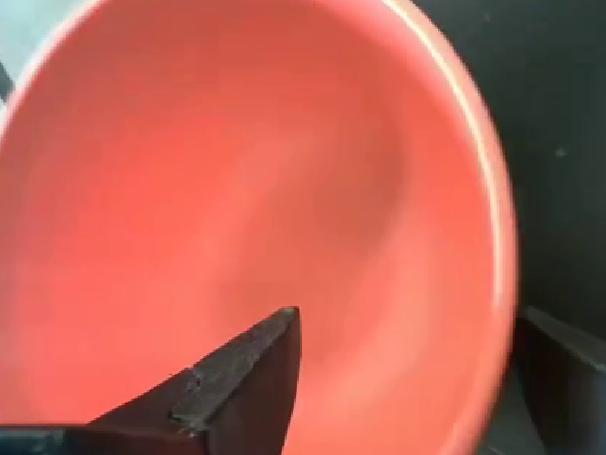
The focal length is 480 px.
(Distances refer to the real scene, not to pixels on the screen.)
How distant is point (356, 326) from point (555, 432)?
0.08m

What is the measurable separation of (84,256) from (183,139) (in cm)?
5.0

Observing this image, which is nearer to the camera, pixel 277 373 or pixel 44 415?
pixel 277 373

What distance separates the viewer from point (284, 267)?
16.9cm

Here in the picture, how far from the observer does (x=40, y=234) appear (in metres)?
0.16

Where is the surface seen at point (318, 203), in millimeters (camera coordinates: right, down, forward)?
(6, -8, 164)

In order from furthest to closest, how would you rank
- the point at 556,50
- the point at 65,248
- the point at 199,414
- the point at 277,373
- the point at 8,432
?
the point at 65,248, the point at 556,50, the point at 277,373, the point at 199,414, the point at 8,432

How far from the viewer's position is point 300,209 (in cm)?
16.7

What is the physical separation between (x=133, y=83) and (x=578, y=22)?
0.14 m

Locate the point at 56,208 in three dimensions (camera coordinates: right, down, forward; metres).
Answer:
(-0.076, -0.006, 0.159)

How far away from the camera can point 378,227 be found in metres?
0.15

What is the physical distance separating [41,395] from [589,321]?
160mm

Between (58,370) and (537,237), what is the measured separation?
0.495 feet

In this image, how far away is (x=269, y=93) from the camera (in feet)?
0.51

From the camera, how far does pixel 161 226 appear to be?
17.2 centimetres

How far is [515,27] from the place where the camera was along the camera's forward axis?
0.487 ft

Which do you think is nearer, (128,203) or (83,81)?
(83,81)

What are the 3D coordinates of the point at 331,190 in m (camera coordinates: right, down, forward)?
(0.010, -0.012, 0.162)

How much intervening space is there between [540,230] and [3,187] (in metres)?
0.16

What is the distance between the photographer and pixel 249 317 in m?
0.17

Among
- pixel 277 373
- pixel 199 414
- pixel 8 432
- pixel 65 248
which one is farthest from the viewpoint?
pixel 65 248

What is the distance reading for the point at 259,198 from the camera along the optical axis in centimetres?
17.2

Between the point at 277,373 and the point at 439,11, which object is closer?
the point at 277,373
